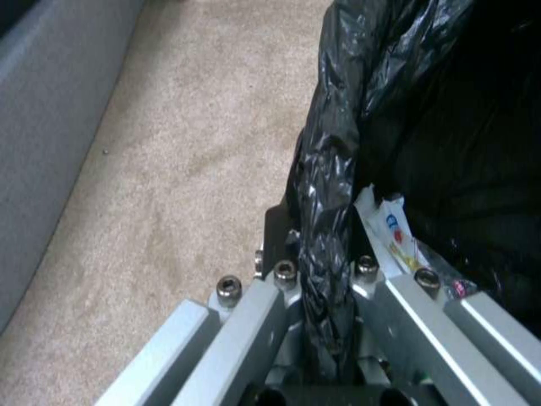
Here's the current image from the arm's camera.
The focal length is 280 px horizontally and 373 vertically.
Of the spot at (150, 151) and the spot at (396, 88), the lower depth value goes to the spot at (396, 88).
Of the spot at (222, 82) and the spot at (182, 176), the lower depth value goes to the spot at (182, 176).
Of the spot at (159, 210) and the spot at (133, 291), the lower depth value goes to the spot at (133, 291).
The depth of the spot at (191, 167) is 19.4 inches.
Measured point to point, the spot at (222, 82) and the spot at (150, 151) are 7.4 inches apart.
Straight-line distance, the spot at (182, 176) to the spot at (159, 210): 2.4 inches.
